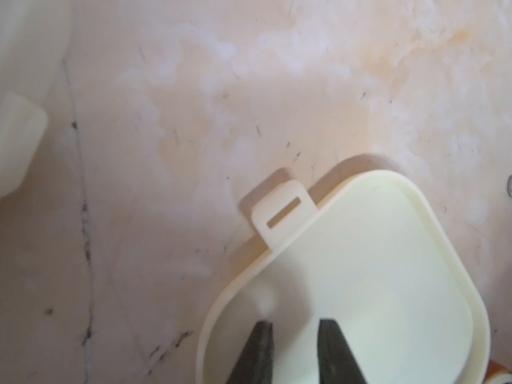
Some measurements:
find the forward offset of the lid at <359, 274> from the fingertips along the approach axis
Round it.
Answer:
0.02 m
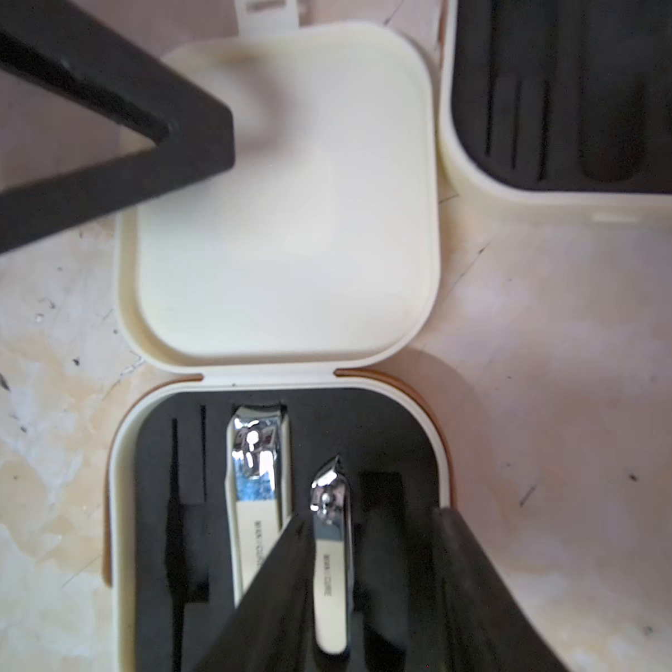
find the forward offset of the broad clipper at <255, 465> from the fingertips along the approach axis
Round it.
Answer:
0.03 m
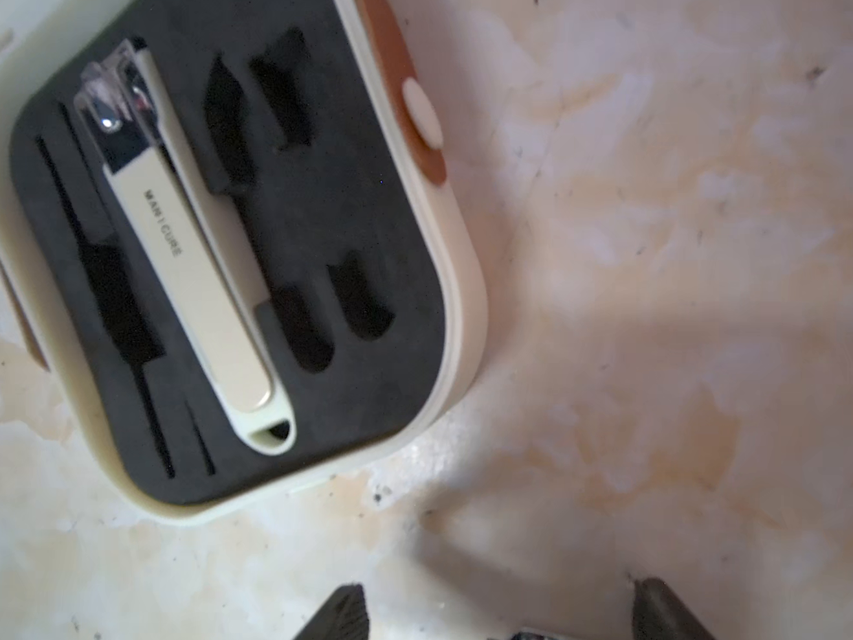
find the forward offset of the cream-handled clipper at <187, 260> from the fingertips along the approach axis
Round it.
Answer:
0.03 m
